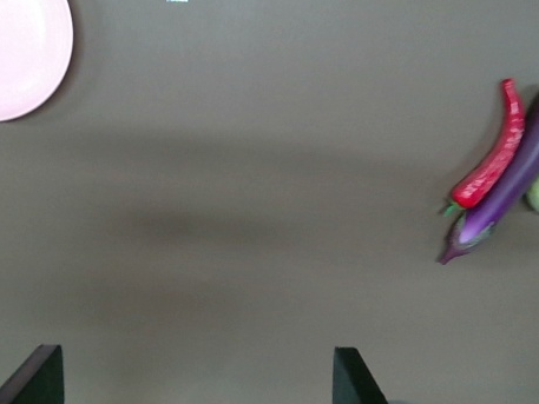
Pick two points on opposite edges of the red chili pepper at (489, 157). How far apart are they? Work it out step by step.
Actual span ≈ 14.3 cm
Edge pixels: (467, 207), (518, 95)
Apparent span = √((518 − 467)² + (207 − 95)²) = 123 px
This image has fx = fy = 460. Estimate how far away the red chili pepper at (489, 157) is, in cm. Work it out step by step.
Depth = focal length × actual span ÷ apparent span = 460 × 14.3 ÷ 123 = 53.5 cm
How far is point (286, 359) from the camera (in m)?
0.63
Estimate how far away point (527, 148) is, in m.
0.53
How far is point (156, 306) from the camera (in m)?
0.60
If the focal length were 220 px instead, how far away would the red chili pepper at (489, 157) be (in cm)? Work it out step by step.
Depth = focal length × actual span ÷ apparent span = 220 × 14.3 ÷ 123 = 25.6 cm
